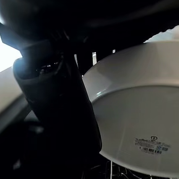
- point 142,79 depth (from camera): 9.9cm
- depth excess of point 105,129 over point 125,100: 2.4cm
- point 53,85 → point 142,79 length: 6.9cm
- point 100,149–point 125,100 distance: 4.6cm
- 3D distance between point 105,129 and point 108,154: 5.1cm
- farther from camera (point 100,149 vs point 108,154): Point 108,154
- point 134,93 distance to camera: 10.5cm
